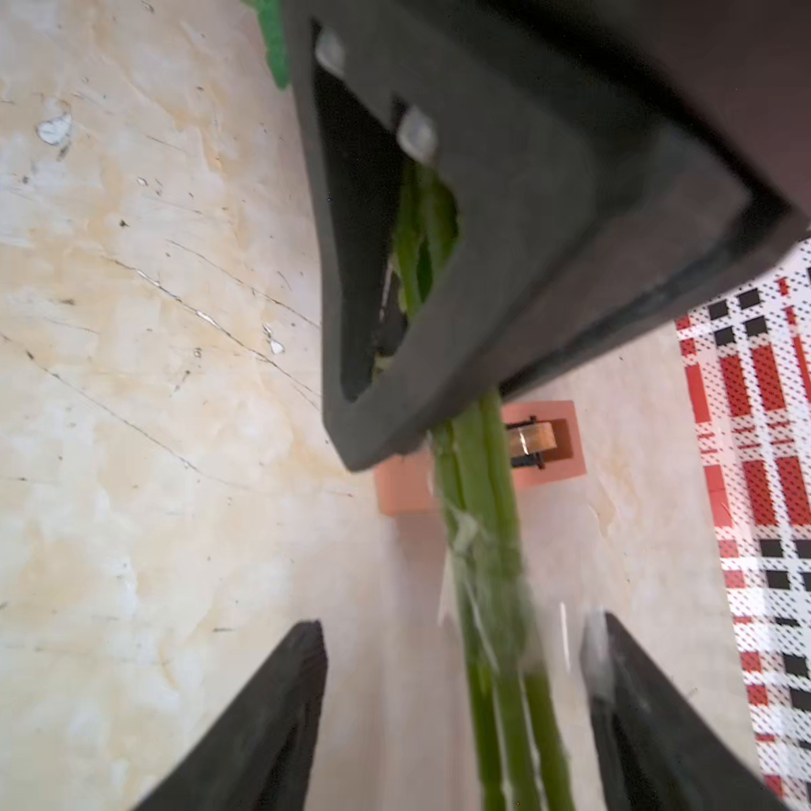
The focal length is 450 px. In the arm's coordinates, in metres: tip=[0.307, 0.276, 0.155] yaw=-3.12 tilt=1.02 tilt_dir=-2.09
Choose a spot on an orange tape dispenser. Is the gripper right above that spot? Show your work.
Orange tape dispenser: at (571, 450)
Going straight down, the gripper lands at: (451, 657)
Gap right in the image ≈ 0.161 m
Gap up in the image ≈ 0.084 m
Image right, in the arm's axes = (cos(yaw), sin(yaw)) = (cos(-3.12), sin(-3.12)) = (-1.000, -0.022)
Image up, in the arm's axes = (-sin(yaw), cos(yaw)) = (0.022, -1.000)
Move = gap right × image right + gap up × image up = 0.161 × (-1.000, -0.022) + 0.084 × (0.022, -1.000) = (-0.159, -0.088) m
Target = tip + move = (0.307, 0.276) + (-0.159, -0.088) = (0.148, 0.188) m
Length of the move = √((-0.159)² + (-0.088)²) = 0.182 m
Lined up (within 0.02 m)? 0.182 ≥ 0.02, so no
